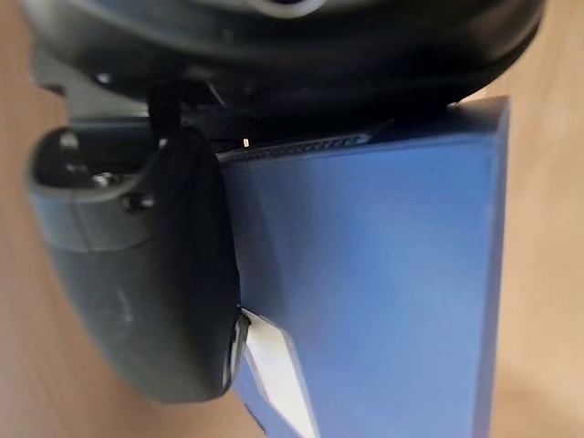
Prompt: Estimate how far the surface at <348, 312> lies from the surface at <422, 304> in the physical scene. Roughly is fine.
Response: Around 19 mm.

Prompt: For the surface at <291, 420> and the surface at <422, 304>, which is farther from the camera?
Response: That would be the surface at <291, 420>.

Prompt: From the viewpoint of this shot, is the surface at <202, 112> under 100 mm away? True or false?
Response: true

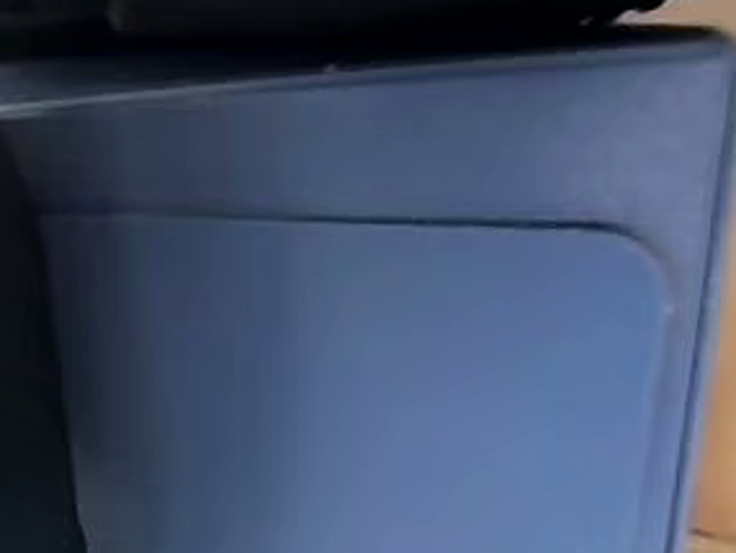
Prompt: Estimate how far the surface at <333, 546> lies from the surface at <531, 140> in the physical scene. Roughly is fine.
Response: Around 41 mm.

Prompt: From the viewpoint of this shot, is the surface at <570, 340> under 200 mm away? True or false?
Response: true

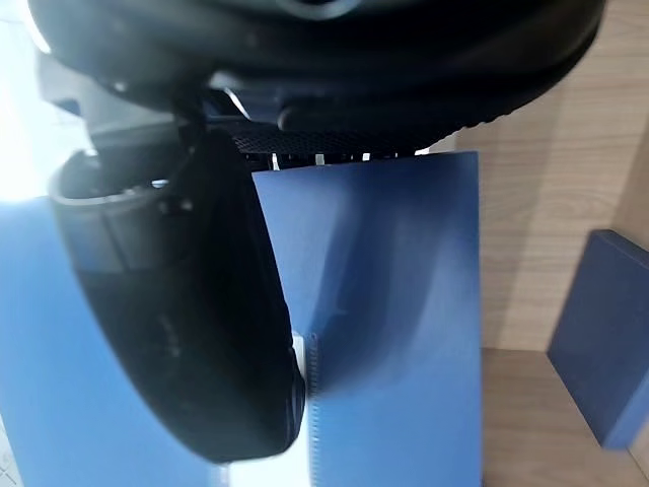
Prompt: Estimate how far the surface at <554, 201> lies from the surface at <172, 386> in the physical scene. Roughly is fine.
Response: Around 647 mm.

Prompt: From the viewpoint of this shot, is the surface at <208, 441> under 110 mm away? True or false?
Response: true

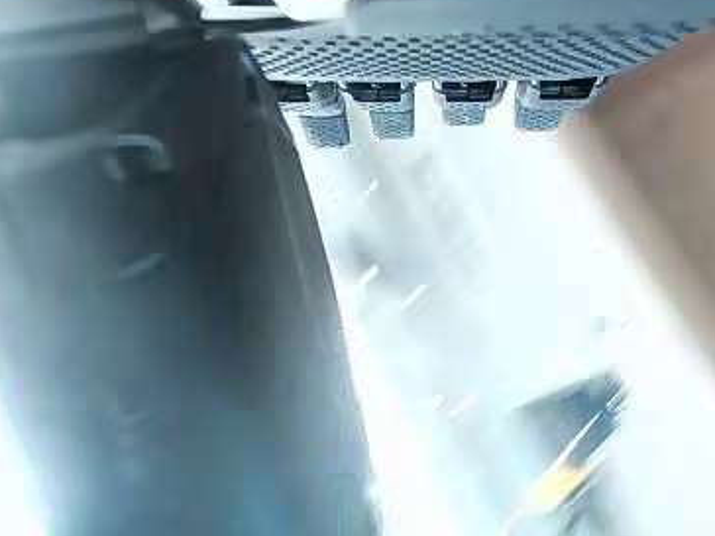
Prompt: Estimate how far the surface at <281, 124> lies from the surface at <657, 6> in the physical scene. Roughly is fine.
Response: Around 41 mm.

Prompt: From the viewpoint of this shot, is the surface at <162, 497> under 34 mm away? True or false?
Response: false

